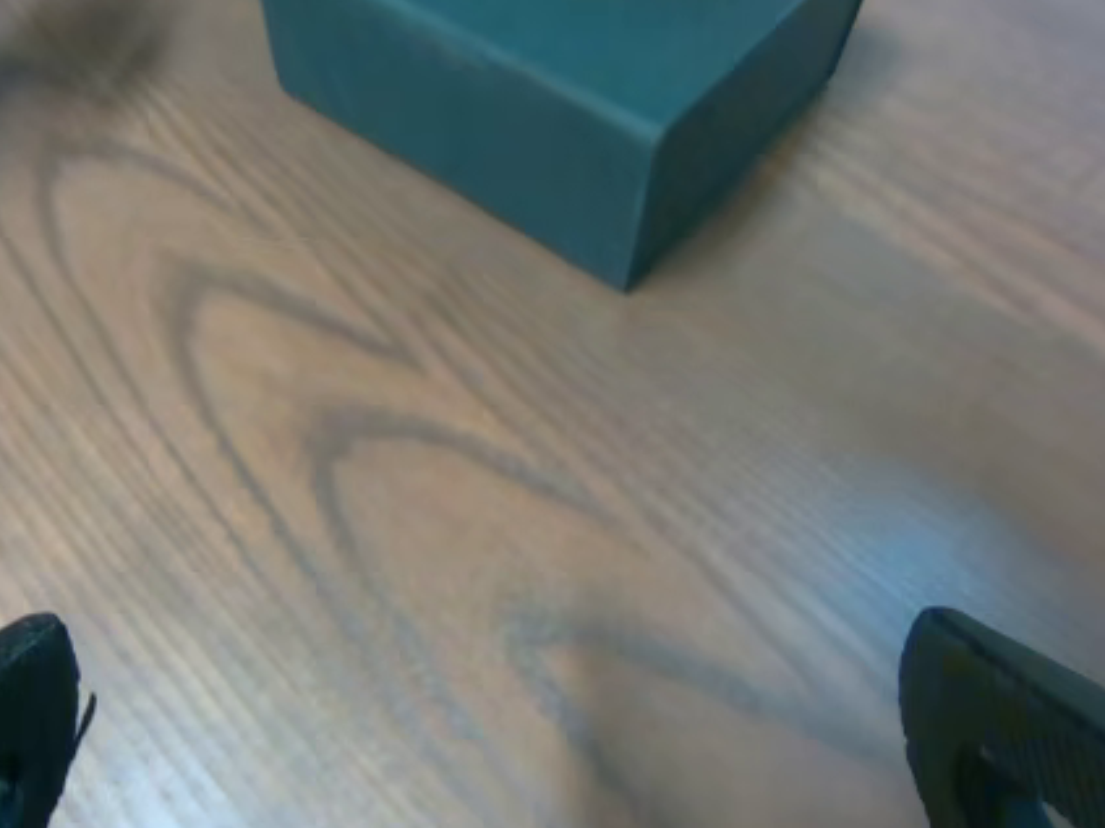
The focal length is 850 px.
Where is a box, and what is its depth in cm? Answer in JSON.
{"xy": [573, 50], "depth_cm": 29.5}
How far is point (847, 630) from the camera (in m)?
0.26
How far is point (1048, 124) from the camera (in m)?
0.39
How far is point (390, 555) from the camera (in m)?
0.28
